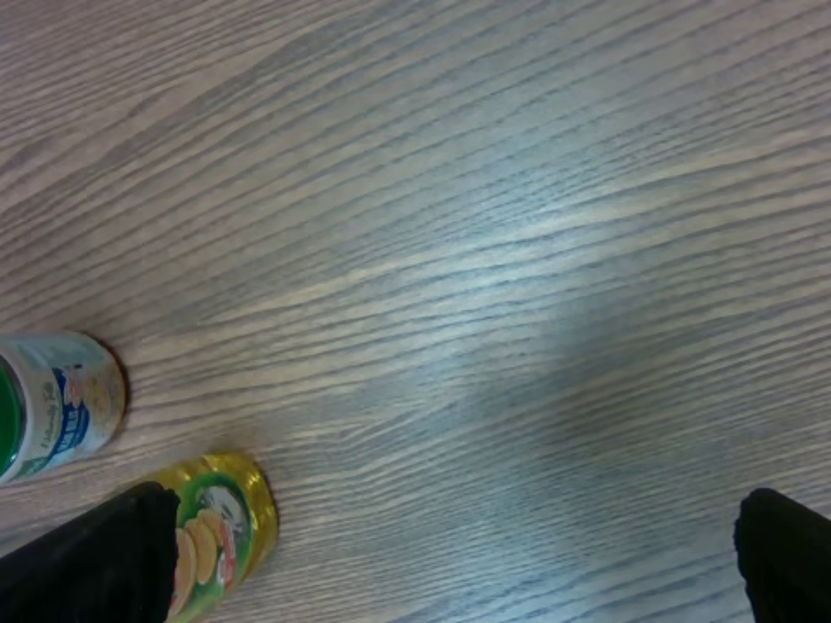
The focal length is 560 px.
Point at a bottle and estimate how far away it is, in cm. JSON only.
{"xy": [21, 391], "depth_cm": 22.9}
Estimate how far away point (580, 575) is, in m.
0.259
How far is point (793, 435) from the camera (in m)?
0.245
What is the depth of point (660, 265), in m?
0.252
